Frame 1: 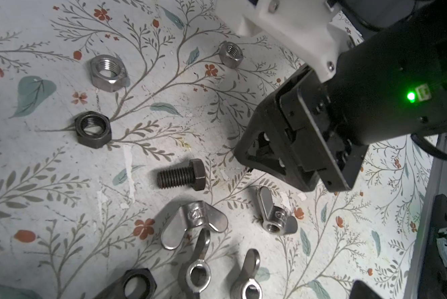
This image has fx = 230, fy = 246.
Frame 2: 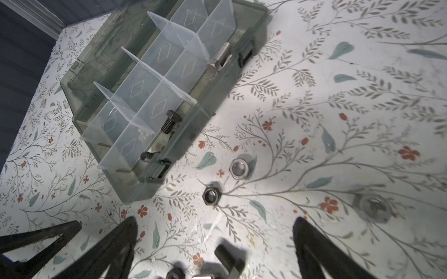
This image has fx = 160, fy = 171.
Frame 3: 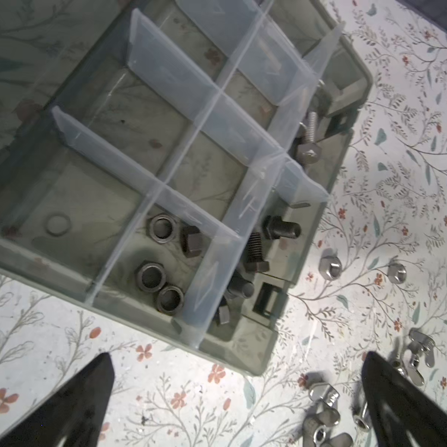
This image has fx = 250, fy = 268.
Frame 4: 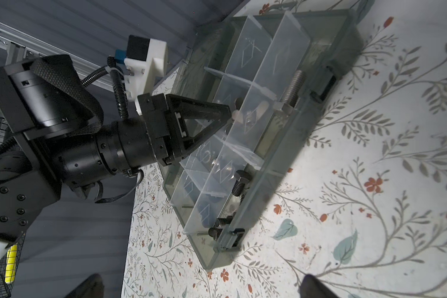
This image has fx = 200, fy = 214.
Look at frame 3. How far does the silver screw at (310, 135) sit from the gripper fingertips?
23.1 centimetres
